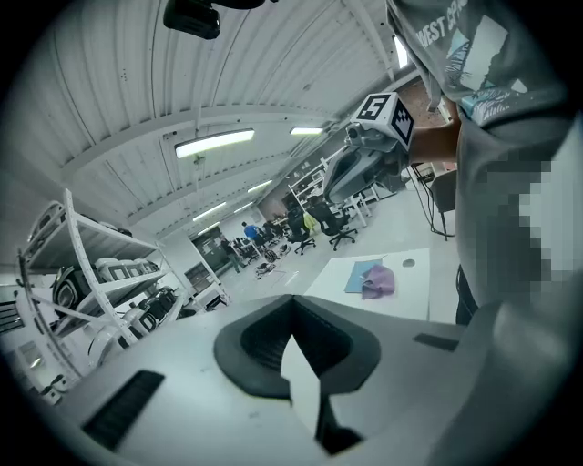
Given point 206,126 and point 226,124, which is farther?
point 226,124

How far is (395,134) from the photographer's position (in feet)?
0.457

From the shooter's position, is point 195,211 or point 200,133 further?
point 195,211

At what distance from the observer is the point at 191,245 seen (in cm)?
490.9

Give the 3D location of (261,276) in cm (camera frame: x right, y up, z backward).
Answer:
(-81.5, -128.5, -369.3)

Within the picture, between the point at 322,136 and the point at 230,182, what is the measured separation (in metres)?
3.287

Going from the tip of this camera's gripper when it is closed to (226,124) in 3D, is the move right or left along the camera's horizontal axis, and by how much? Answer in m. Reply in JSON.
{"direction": "left", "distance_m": 1.047}

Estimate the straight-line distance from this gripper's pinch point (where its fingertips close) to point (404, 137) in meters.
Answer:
0.252

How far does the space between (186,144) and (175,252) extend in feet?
16.274

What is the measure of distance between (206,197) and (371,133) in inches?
184.60

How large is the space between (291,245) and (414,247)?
11.949ft

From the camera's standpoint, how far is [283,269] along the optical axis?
3293 millimetres

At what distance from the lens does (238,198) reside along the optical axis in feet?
15.914

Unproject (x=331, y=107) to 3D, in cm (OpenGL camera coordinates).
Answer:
(103.1, 317.1, -279.1)

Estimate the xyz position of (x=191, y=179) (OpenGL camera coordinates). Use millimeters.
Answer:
(-2201, 1123, -2572)

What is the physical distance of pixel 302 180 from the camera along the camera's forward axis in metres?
4.867

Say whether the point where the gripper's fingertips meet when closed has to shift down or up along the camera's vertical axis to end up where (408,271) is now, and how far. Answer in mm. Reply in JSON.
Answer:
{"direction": "down", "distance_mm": 120}

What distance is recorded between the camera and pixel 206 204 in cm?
431.6

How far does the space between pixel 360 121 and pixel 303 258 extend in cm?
319.3

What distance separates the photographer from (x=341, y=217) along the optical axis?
100.75 inches

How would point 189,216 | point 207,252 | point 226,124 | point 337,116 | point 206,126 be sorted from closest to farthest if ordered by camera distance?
1. point 206,126
2. point 226,124
3. point 337,116
4. point 189,216
5. point 207,252

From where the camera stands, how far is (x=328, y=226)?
257.0cm

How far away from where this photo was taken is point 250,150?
120.72 inches

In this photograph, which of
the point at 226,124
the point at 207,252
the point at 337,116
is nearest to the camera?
the point at 226,124

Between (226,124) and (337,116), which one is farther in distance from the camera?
(337,116)

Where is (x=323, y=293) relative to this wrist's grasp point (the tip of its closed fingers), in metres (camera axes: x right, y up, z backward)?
(0.161, -0.275, -0.557)

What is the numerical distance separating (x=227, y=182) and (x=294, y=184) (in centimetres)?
233.8
